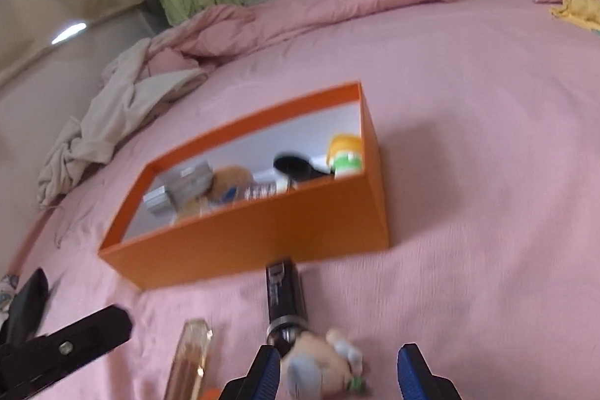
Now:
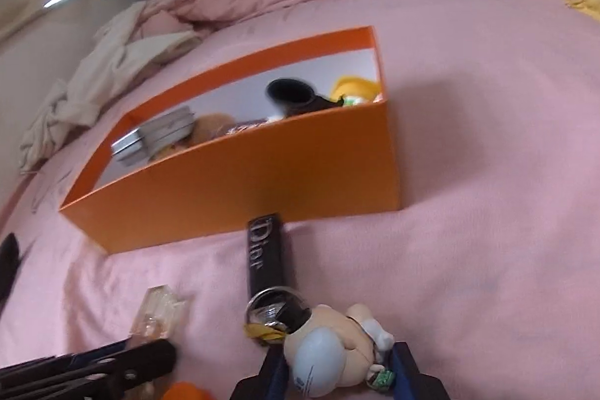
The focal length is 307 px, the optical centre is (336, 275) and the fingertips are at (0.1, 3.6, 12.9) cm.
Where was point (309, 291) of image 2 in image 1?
[316, 320]
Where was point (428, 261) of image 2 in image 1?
[412, 291]
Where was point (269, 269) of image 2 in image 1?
[284, 305]
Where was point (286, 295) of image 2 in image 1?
[299, 324]
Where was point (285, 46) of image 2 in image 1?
[286, 104]
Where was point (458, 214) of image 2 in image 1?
[436, 250]
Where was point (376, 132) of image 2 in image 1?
[363, 195]
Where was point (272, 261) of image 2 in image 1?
[286, 298]
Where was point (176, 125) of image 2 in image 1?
[198, 182]
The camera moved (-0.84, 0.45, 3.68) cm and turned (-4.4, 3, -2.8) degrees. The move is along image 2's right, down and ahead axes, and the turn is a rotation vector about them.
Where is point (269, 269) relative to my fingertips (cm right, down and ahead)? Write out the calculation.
In image 1: (284, 305)
Lens distortion: too large to triangulate
Depth ≈ 13.6 cm
Right of the camera = (x - centre x) · depth / focal length = (269 - 336) · 13.6 / 307 = -3.0 cm
Down from the camera = (y - centre y) · depth / focal length = (269 - 275) · 13.6 / 307 = -0.3 cm
From the fingertips = (right, down, depth) - fingertips = (-3.0, -0.3, 13.6) - (0.1, 3.6, 12.9) = (-3.1, -3.9, 0.7) cm
Would closing now pinch that exact spot? no
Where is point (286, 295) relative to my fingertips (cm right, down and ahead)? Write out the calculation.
In image 1: (299, 324)
Lens distortion: small
Corrected for the turn = (299, 324) rotated by (4.4, -3, 2.8) degrees = (281, 298)
Parallax in x = 281 - 286 = -5 px, too small to triangulate
Depth ≈ 12.6 cm
Right of the camera = (x - centre x) · depth / focal length = (286 - 336) · 12.6 / 307 = -2.1 cm
Down from the camera = (y - centre y) · depth / focal length = (295 - 275) · 12.6 / 307 = 0.8 cm
From the fingertips = (right, down, depth) - fingertips = (-2.1, 0.8, 12.6) - (0.1, 3.6, 12.9) = (-2.2, -2.8, -0.3) cm
Would closing now pinch that exact spot? no
